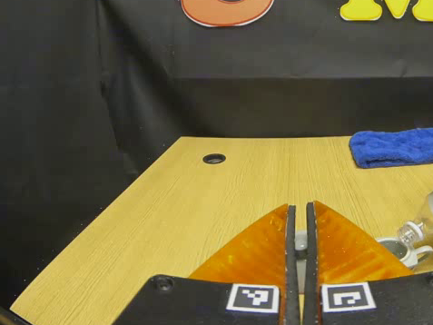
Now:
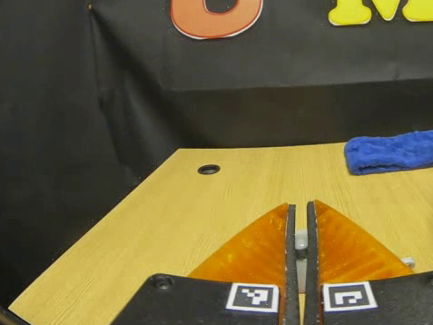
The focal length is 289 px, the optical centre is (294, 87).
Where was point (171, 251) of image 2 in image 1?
[181, 241]
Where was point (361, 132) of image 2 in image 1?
[367, 127]
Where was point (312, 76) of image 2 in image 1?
[321, 69]
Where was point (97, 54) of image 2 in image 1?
[102, 38]
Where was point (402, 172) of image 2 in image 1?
[408, 166]
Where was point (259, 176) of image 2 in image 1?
[265, 167]
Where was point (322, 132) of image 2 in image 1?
[328, 125]
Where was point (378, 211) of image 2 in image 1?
[385, 206]
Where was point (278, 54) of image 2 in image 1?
[288, 45]
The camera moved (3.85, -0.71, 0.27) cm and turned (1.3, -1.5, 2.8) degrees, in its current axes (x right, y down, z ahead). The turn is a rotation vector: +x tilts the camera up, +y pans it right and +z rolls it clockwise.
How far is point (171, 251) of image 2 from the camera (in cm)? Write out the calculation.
Match in image 1: (181, 241)
Lens distortion: too large to triangulate
Depth by eye ~ 31.8 cm
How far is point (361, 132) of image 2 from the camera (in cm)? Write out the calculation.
Match in image 1: (367, 127)
Lens distortion: too large to triangulate
Depth by eye ~ 73.3 cm
